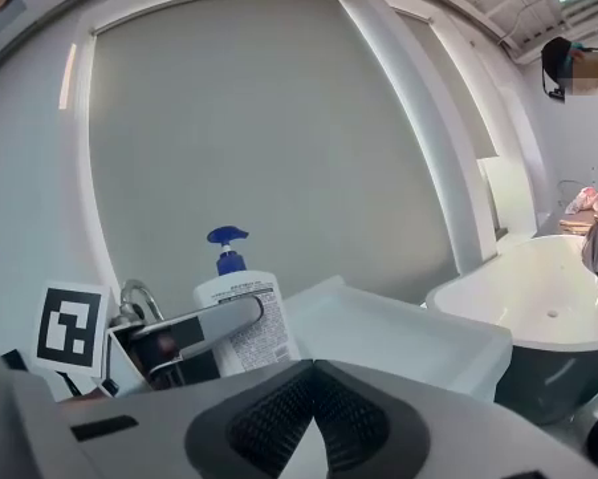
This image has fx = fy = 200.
Find the distance between the bottle @ <271, 340> and the camera. Report lengths in centimeters.
Answer:
16.4 cm
Tell me how far it is between the surface at <310, 158> and the surface at <397, 368>. Report lengths in centimeters.
Answer:
75.4 cm
What is the distance between the camera and the surface at <367, 357> (centimeters)?
Answer:
28.6 cm
the depth at the surface at <444, 277> (centimeters)?
Answer:
92.6 cm
How far from the camera would you say the surface at <451, 139> is (centimeters)?
Answer:
77.1 cm
How far away from the viewer does the surface at <438, 337> sit (centimeters)?
Answer:
23.9 cm
I want to know how far the surface at <310, 158> is from the camera. Report lengths in centimeters.
Answer:
78.0 cm
Which is nearer to us in this shot, the surface at <397, 368> or the surface at <210, 189>?
Answer:
The surface at <397, 368>
